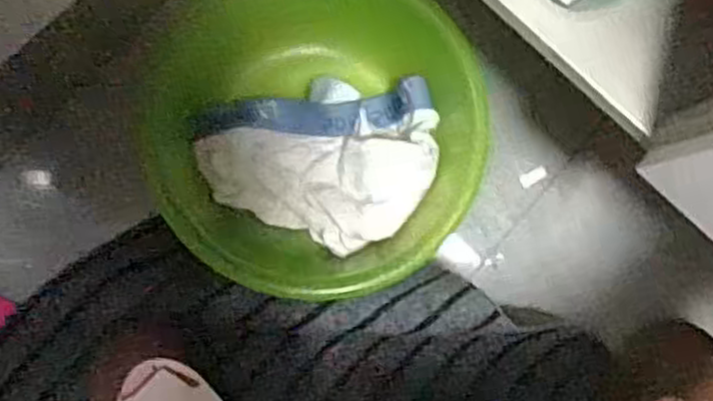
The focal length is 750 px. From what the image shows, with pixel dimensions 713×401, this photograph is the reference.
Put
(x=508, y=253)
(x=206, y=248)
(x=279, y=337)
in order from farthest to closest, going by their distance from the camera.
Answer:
1. (x=508, y=253)
2. (x=279, y=337)
3. (x=206, y=248)

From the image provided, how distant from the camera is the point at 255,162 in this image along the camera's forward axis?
669 mm

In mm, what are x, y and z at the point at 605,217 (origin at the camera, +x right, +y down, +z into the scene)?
(249, 17, 752)

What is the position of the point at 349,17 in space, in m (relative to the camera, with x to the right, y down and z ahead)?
(-0.007, -0.183, 0.754)

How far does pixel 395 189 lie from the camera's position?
0.65 metres

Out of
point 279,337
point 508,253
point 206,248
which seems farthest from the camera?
point 508,253

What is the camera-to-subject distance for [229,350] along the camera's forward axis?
65.0cm

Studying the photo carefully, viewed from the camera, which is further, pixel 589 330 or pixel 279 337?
pixel 589 330

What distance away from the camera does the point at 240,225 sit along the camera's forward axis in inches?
26.57

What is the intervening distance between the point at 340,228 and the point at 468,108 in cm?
15.0

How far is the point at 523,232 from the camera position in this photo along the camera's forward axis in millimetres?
738

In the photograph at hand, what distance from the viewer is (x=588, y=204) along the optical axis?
75.1cm

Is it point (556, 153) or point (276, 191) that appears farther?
point (556, 153)

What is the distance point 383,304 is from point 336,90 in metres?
0.19

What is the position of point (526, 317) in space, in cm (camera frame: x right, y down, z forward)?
(16.4, 11.3, 72.7)

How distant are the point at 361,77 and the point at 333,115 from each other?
0.08 m

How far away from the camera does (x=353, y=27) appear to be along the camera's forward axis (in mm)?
762

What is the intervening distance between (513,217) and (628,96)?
11.61 inches

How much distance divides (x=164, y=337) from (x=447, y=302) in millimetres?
245

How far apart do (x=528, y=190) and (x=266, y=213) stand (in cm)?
25.8

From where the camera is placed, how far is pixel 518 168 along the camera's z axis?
2.435 feet

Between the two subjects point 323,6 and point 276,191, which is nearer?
point 276,191

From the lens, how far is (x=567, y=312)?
0.73m
